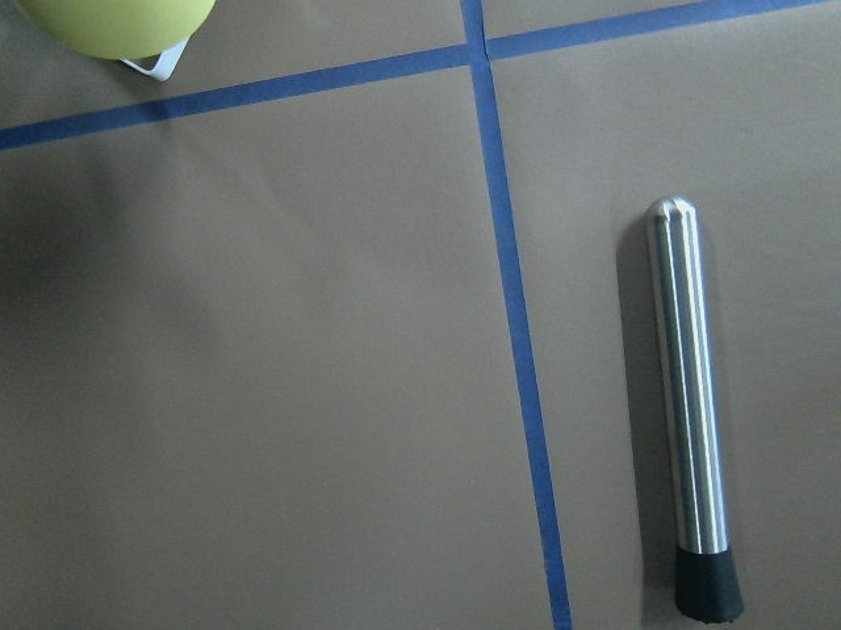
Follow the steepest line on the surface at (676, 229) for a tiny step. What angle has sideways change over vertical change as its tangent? 83°
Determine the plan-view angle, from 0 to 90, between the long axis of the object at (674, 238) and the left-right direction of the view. 82°
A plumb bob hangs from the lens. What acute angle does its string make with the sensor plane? 83°
